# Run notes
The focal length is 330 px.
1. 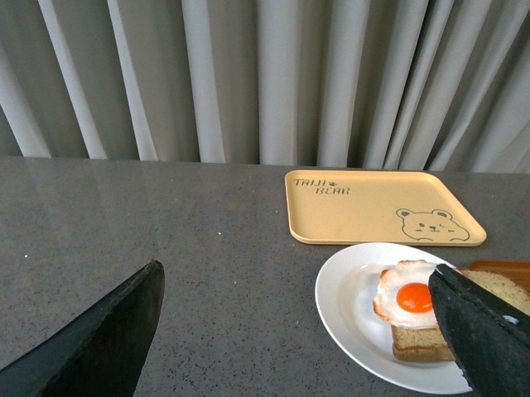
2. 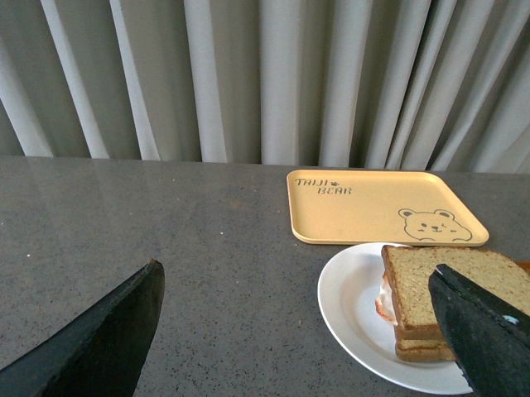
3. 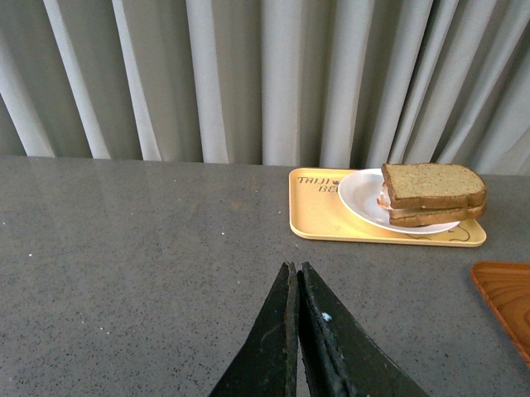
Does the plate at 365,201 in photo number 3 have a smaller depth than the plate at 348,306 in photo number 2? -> no
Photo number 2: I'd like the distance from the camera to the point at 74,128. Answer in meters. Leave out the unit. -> 0.731
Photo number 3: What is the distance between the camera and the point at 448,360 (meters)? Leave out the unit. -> 0.335
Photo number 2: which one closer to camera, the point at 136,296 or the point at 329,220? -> point at 136,296
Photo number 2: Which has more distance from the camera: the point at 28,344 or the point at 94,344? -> point at 28,344
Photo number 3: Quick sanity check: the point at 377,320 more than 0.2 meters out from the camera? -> yes
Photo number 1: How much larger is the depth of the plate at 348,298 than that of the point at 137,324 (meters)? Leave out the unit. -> 0.310
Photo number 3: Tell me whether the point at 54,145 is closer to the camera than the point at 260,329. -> no
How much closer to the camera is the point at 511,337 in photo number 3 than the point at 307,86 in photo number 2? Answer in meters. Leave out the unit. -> 0.280
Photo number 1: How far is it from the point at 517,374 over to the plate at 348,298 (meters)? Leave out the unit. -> 0.335
